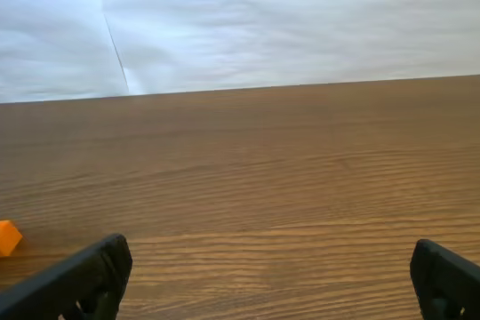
1. Left or right of the gripper: the orange cube?
left
2. How far into the scene is the orange cube, counting from the camera?
about 29.4 centimetres
